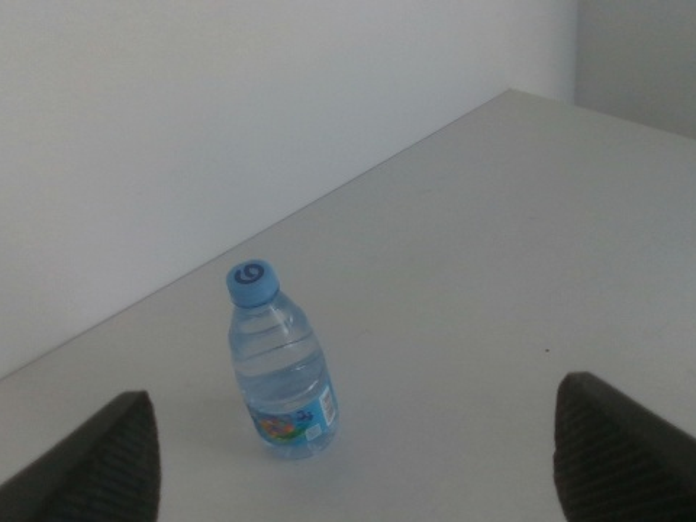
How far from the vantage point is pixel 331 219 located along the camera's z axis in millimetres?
760

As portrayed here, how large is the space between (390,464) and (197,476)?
0.151 meters

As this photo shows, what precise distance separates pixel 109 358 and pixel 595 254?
1.571ft

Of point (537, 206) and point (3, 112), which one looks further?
point (537, 206)

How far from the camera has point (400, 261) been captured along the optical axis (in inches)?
26.56

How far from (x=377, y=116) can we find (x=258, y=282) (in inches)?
16.95

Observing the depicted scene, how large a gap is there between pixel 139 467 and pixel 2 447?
1.820 ft

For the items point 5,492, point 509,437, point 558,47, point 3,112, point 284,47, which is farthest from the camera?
point 558,47

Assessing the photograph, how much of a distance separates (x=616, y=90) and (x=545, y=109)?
0.638 feet

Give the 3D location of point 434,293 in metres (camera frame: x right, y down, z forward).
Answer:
(0.082, 0.031, 0.628)

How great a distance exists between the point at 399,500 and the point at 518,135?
519mm

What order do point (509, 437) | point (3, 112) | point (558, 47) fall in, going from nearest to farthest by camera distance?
point (509, 437) → point (3, 112) → point (558, 47)

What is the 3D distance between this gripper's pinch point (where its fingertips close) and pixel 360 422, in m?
0.416

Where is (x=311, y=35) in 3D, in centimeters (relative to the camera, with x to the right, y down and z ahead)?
(-3.9, -23.6, 68.7)

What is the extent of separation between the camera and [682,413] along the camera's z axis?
477mm

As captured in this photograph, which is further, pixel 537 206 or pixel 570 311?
pixel 537 206

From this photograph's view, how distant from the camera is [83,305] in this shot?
657 millimetres

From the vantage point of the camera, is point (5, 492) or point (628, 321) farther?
point (628, 321)

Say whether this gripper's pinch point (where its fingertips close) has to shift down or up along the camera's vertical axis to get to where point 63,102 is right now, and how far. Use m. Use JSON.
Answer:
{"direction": "up", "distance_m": 0.166}

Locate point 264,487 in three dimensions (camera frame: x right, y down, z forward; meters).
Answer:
(-0.062, 0.170, 0.493)

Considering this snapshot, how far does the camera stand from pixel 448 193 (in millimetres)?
757

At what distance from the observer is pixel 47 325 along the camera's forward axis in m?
0.643

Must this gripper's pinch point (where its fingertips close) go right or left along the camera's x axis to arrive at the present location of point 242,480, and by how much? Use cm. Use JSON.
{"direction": "left", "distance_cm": 8.3}

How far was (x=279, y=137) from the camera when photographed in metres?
0.716

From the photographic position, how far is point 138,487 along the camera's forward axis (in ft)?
0.346

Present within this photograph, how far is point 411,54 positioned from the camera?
785 millimetres

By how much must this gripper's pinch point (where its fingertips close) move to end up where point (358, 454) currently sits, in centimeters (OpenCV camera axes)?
(0.5, 11.6, 38.1)
